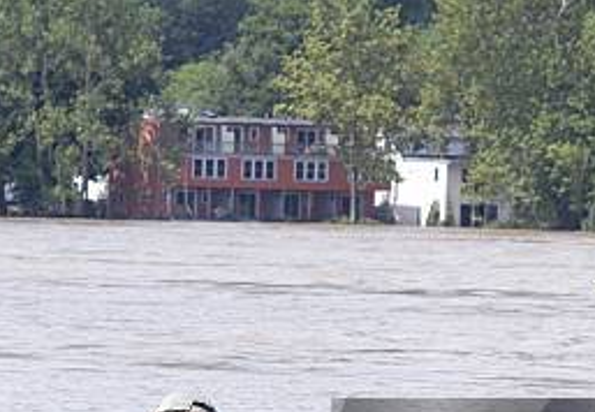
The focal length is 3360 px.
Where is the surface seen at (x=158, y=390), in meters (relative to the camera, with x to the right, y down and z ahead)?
(-2.13, 2.83, 51.56)

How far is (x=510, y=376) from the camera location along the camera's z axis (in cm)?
5622

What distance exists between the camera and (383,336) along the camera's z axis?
7084cm

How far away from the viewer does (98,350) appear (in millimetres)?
62775

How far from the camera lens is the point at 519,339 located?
70.2m

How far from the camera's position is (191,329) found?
71.9 meters

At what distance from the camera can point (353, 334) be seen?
235ft

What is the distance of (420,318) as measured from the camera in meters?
79.4

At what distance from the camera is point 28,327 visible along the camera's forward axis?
236 feet

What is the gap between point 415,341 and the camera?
68.7 metres
